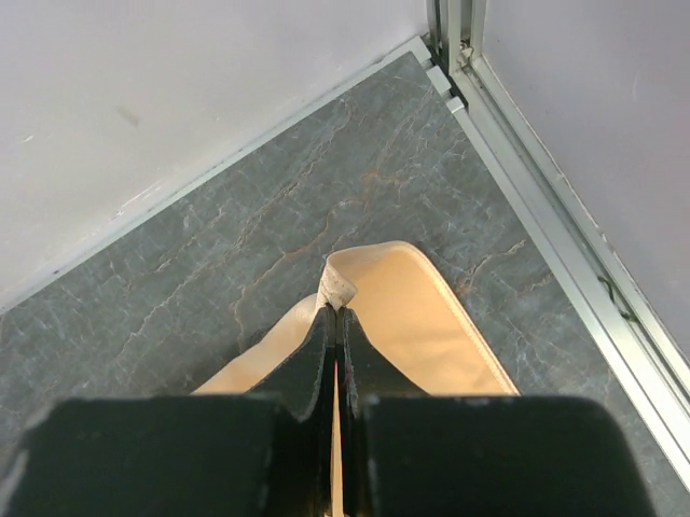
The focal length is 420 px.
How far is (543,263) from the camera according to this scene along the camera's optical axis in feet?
0.877

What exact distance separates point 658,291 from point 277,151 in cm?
27.3

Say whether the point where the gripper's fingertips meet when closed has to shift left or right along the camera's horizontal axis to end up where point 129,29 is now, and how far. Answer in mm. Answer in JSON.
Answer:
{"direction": "left", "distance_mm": 106}

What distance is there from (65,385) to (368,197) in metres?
0.301

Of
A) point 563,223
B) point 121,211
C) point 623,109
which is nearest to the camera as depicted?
point 623,109

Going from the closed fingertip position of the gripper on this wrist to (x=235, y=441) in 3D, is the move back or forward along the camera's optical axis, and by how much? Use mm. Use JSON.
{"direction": "back", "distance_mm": 117}

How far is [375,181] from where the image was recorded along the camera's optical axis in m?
0.301

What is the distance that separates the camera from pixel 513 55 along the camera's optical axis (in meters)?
0.268

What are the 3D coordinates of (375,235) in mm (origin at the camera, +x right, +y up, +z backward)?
(23, 17, -298)

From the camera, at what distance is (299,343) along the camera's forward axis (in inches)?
11.72

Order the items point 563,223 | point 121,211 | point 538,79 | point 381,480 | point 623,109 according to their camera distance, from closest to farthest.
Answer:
1. point 381,480
2. point 623,109
3. point 538,79
4. point 563,223
5. point 121,211

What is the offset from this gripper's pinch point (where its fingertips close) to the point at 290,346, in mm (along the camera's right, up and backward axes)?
(-35, -41, -150)

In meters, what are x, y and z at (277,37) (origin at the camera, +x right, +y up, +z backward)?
(-0.041, 0.138, -0.260)

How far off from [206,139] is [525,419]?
0.324m

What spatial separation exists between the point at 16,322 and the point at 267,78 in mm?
315

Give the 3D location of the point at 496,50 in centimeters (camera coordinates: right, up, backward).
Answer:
(10.5, 14.3, -28.6)

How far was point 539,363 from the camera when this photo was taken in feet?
0.858

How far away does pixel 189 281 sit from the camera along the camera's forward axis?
33.3 centimetres

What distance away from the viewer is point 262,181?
32.5 centimetres

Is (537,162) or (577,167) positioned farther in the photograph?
(537,162)

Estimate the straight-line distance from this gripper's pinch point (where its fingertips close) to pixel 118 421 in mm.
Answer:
117

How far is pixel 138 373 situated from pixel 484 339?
10.52 inches

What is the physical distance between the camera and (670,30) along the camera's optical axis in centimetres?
14.7

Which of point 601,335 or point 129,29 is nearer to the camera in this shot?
point 129,29

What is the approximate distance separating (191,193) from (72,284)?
13.7 cm

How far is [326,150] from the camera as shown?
12.36 inches

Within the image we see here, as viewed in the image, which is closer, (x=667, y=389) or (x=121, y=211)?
(x=667, y=389)
